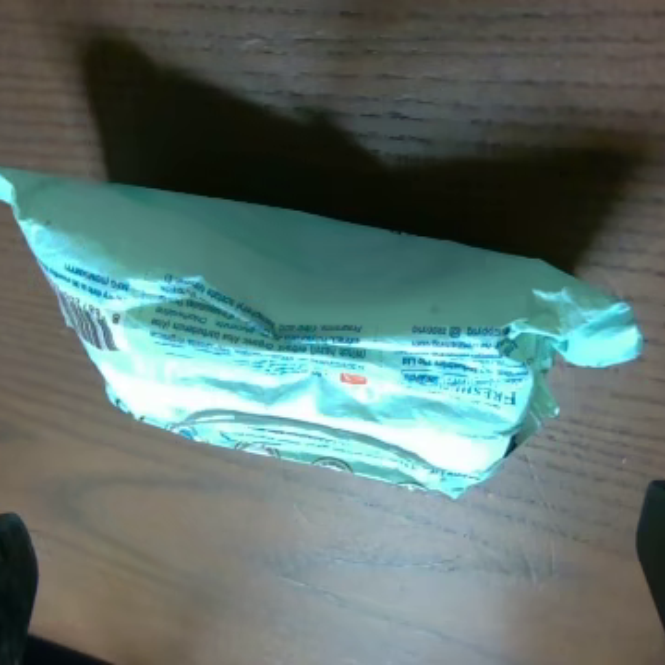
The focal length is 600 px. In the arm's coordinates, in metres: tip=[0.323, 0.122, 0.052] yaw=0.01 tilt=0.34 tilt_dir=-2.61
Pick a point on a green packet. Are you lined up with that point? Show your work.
Green packet: pixel (305, 338)
Going straight down, the gripper lands at: (365, 419)
Error right in the image ≈ -0.011 m
Error up in the image ≈ 0.020 m
Image right, in the arm's axes = (cos(yaw), sin(yaw)) = (cos(0.01), sin(0.01)) = (1.000, 0.010)
Image up, in the arm's axes = (-sin(yaw), cos(yaw)) = (-0.010, 1.000)
Move = error right × image right + error up × image up = -0.011 × (1.000, 0.010) + 0.020 × (-0.010, 1.000) = (-0.011, 0.020) m
Target = tip + move = (0.323, 0.122) + (-0.011, 0.020) = (0.312, 0.142) m
Distance to move = √((-0.011)² + 0.020²) = 0.023 m
Lined up (within 0.02 m)? 0.023 ≥ 0.02, so no
